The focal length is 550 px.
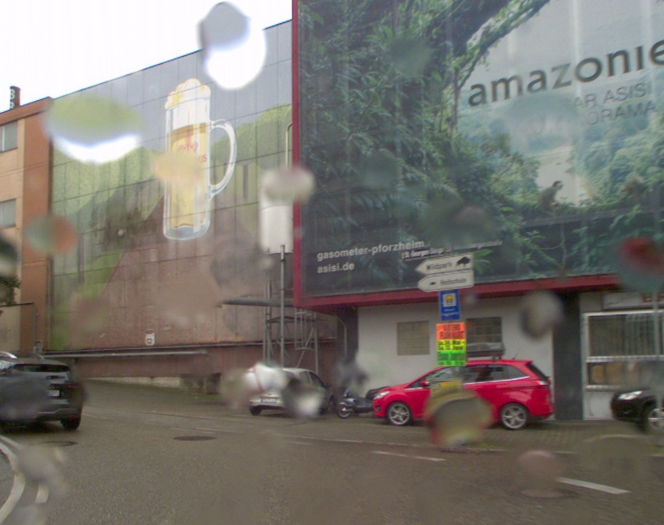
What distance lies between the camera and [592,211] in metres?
14.0

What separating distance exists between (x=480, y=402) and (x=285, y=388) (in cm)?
584

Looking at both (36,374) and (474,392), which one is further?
(474,392)

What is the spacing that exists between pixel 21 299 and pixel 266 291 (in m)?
19.1

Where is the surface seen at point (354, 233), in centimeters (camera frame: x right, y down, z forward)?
(60, -78, 1642)

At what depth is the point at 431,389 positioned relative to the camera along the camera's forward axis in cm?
1097

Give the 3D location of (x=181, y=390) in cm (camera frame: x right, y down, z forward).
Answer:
(-754, 626, 2640)

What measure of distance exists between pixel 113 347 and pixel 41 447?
2273 cm

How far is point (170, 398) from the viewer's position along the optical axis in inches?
885

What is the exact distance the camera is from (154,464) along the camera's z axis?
24.0ft

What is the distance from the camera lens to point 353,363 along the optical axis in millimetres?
16789

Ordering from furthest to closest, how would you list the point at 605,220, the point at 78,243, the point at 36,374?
the point at 78,243 → the point at 605,220 → the point at 36,374

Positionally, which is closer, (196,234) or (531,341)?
(531,341)

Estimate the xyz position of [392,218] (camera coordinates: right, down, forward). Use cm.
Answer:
(164, -115, 1599)

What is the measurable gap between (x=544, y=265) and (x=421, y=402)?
14.9 ft

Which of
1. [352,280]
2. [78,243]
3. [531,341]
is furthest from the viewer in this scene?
[78,243]

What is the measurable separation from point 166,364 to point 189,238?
6.83 metres

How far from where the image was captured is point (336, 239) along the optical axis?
54.5 ft

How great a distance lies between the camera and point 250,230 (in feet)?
92.7

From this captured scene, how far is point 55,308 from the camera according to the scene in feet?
109

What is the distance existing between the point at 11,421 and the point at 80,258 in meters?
24.2

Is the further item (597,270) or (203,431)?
(597,270)

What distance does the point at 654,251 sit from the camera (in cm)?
1320
